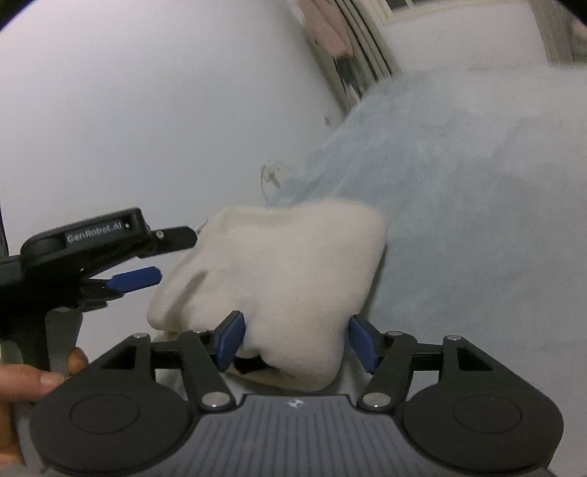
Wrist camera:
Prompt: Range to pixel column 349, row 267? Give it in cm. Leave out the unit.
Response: 17.3

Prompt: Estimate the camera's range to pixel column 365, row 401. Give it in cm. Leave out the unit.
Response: 5.5

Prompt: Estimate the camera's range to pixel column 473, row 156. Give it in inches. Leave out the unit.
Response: 11.2

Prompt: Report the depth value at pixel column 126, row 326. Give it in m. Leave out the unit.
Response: 0.801

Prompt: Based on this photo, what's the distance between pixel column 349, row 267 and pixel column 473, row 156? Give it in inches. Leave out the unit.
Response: 10.5

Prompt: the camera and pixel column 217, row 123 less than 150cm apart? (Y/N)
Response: Y

